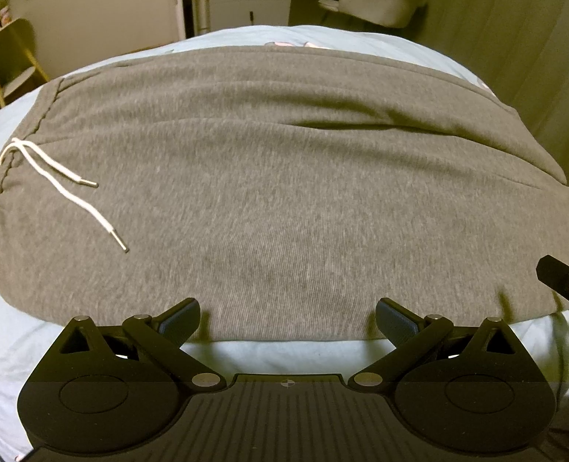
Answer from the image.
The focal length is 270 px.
The photo places pixel (x=128, y=253) at a depth of 17.7 cm.
The camera is separated from pixel (x=206, y=278) by 17.2 cm.
Of the two, pixel (x=287, y=304) and pixel (x=262, y=24), the one nearest the camera is pixel (x=287, y=304).
Of pixel (x=246, y=8) and pixel (x=267, y=227), the shallower in depth is pixel (x=267, y=227).
The camera sees pixel (x=165, y=288) at a depth of 16.7 cm.
The direct distance between pixel (x=128, y=253) and pixel (x=262, y=24) works out to 139.8 cm.
